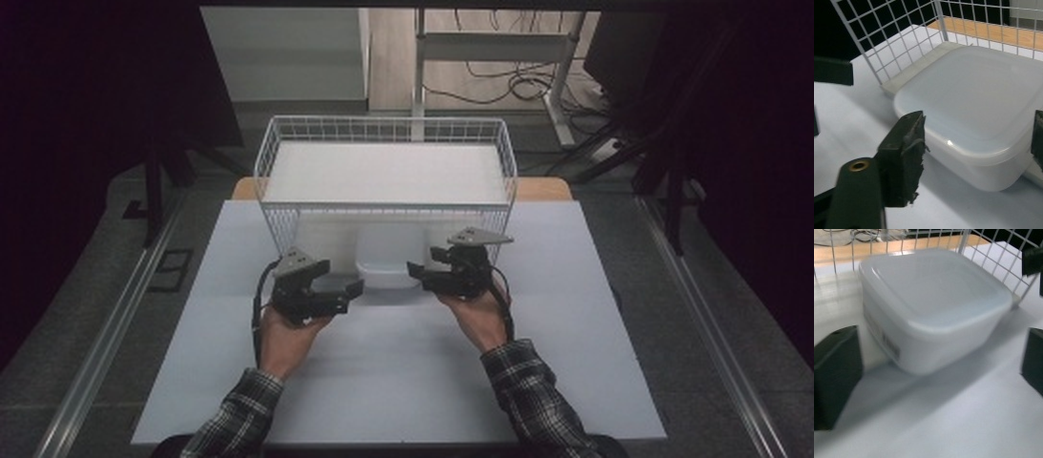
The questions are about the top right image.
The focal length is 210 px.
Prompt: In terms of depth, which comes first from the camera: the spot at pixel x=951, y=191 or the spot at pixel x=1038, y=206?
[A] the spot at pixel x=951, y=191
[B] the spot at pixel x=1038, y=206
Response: B

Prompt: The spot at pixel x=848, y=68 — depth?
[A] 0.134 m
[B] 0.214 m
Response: B

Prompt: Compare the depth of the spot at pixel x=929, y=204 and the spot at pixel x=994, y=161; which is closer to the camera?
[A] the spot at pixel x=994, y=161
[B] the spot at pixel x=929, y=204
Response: A

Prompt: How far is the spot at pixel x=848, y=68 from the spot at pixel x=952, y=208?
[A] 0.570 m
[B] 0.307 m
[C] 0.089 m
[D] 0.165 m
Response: D

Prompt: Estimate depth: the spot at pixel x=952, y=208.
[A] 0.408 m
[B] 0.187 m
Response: B

